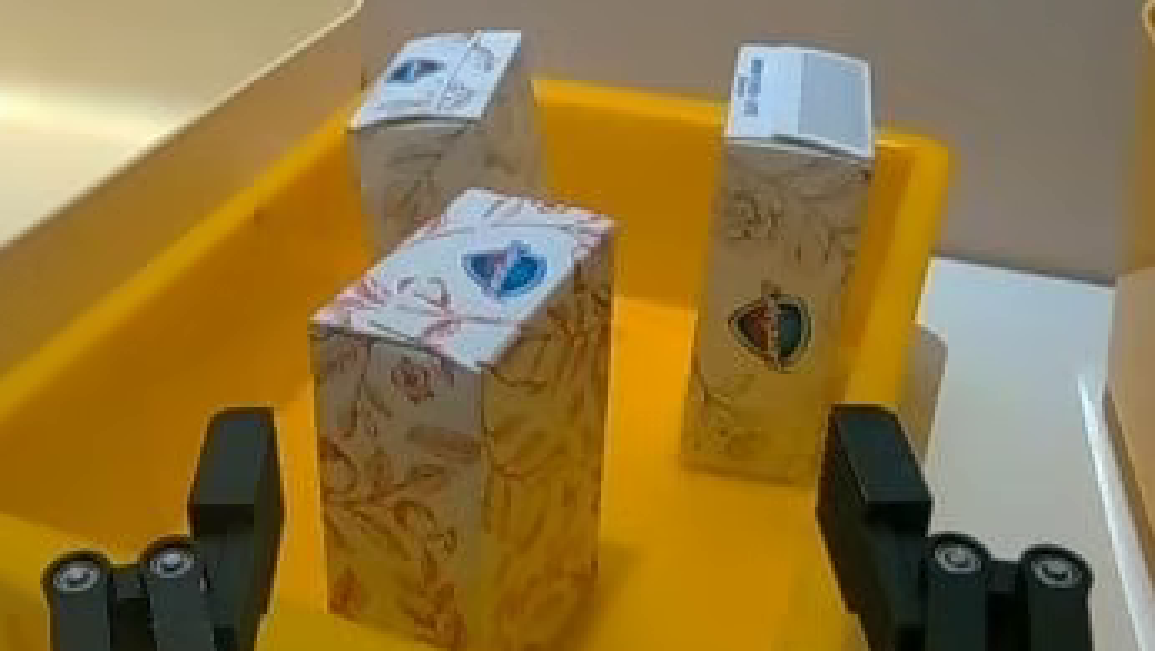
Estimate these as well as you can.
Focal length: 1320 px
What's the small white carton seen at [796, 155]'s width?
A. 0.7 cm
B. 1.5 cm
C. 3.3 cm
C
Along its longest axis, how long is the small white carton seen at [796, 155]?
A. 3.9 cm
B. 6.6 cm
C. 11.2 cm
C
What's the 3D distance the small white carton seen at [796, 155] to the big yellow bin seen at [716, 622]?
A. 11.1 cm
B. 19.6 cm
A
